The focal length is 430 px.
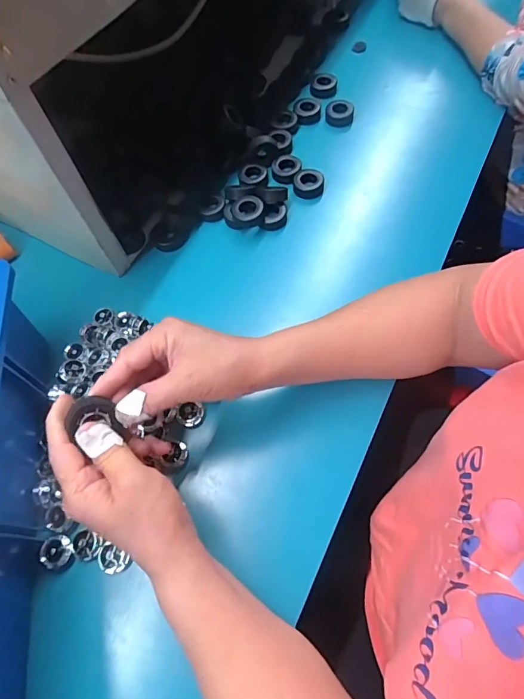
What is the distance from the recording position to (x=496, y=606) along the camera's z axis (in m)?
0.213

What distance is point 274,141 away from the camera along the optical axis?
0.538 m

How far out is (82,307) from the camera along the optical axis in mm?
498

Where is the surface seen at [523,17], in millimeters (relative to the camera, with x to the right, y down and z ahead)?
(372, -472, 606)

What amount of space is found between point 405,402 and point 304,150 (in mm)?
355

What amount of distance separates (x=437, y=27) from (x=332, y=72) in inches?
8.40

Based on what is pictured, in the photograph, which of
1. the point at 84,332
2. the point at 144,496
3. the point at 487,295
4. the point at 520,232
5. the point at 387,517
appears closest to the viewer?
the point at 144,496

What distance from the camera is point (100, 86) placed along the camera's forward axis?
19.93 inches

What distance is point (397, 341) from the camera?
1.174ft

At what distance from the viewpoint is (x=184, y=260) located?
51.8 centimetres

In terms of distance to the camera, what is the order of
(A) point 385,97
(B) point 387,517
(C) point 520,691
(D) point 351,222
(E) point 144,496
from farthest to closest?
1. (A) point 385,97
2. (D) point 351,222
3. (B) point 387,517
4. (E) point 144,496
5. (C) point 520,691

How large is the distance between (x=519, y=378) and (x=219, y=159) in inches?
17.27

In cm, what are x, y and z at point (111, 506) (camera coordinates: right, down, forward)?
(-9.9, 10.3, 28.1)

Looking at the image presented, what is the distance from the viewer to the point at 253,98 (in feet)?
1.990

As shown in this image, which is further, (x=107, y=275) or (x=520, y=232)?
(x=520, y=232)

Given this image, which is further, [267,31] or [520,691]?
[267,31]

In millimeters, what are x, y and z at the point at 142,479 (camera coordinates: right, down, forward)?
(-83, 90, 297)

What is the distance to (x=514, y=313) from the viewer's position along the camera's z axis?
0.297 meters

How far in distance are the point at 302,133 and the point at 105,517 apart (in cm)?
52.8

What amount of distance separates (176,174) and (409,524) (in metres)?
0.475

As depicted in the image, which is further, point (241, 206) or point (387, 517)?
point (241, 206)

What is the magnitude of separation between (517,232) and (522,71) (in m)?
0.305

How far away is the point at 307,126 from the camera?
58.9cm
